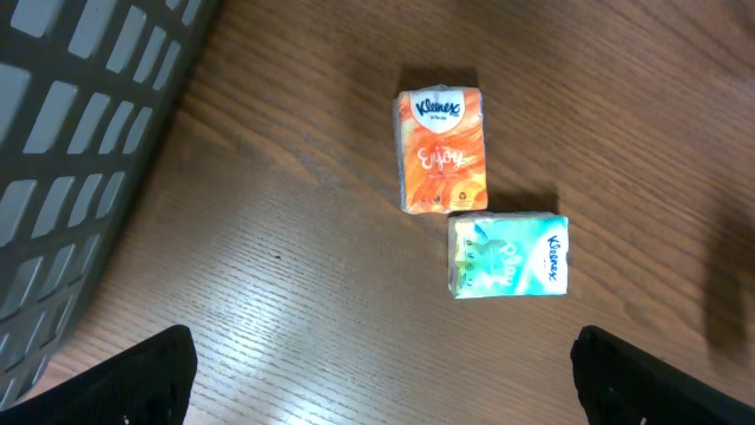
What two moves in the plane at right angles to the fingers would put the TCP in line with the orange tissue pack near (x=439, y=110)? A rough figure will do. 4 centimetres to the right and 3 centimetres up
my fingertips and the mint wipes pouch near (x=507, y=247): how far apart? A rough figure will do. 16 centimetres
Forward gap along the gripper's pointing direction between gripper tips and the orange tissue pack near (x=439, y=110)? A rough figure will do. 16 centimetres
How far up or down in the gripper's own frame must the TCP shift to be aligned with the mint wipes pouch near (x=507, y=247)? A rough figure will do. 5 centimetres down
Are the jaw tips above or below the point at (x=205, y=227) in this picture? below
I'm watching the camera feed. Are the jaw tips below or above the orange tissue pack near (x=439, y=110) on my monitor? below
